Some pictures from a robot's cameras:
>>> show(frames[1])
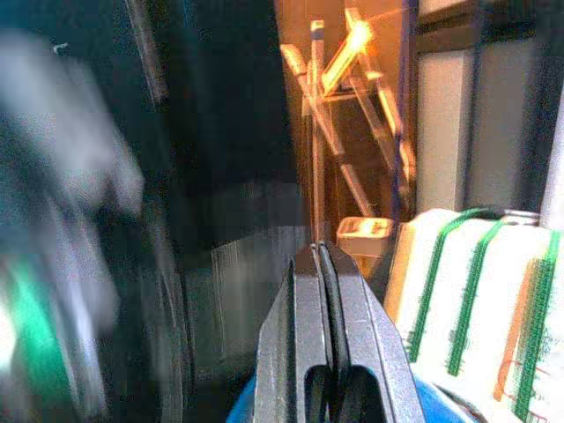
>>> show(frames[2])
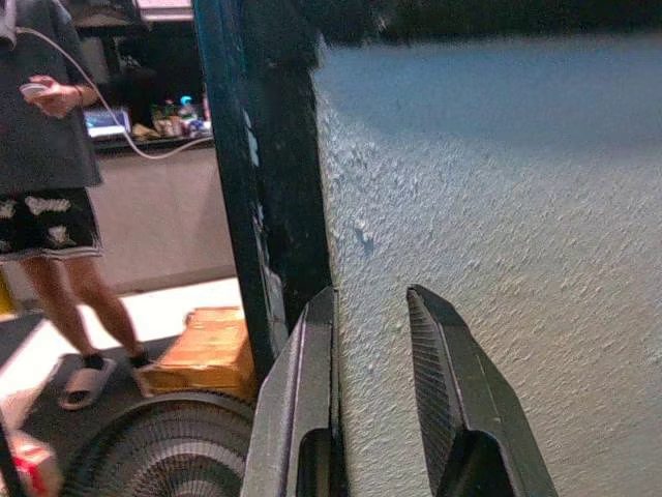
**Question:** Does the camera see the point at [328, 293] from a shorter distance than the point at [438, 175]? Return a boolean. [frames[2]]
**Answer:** true

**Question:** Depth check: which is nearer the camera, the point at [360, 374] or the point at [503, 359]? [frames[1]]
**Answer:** The point at [360, 374], I think.

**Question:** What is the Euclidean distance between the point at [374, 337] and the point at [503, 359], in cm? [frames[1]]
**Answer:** roughly 31 cm

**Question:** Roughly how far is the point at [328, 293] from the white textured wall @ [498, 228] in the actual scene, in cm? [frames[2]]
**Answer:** Around 11 cm.

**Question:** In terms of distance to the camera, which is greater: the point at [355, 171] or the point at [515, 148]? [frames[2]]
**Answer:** Farther: the point at [515, 148]

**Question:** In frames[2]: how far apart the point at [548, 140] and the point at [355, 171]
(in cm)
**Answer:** Close to 9 cm.

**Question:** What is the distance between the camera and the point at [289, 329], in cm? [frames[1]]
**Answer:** 7 cm.

